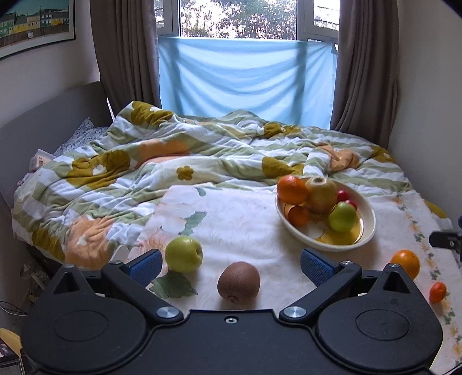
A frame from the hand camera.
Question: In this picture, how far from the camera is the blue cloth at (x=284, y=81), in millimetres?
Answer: 1328

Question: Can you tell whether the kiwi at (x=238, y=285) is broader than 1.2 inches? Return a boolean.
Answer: True

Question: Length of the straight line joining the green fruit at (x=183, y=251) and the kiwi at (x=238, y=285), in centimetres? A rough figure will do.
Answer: 9

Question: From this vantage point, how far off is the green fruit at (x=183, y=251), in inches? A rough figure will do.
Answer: 11

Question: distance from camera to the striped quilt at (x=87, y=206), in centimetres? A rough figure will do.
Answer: 69

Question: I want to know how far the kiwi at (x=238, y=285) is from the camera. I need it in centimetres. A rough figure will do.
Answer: 25

